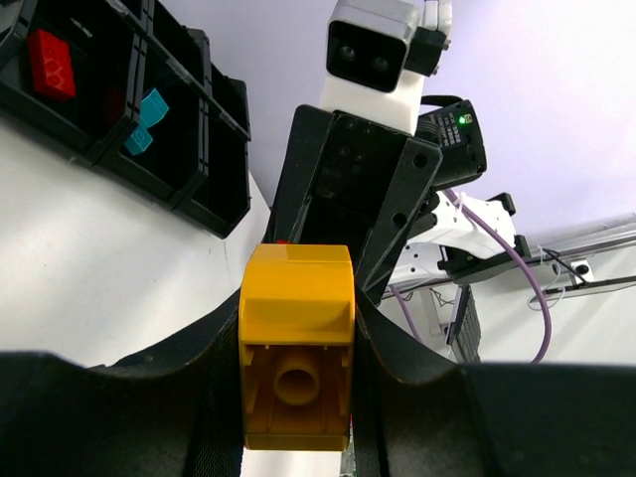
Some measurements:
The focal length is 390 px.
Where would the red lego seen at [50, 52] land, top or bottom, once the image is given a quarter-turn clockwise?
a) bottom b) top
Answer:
b
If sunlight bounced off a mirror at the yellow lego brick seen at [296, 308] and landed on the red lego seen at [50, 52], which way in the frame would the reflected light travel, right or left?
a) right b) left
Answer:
b
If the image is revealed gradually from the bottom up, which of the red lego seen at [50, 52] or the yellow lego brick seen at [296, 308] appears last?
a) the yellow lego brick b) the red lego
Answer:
b
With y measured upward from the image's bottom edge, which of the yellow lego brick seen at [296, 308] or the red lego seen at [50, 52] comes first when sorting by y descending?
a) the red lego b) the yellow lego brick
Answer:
a
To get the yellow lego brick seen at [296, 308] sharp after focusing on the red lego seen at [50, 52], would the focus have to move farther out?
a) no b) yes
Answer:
a
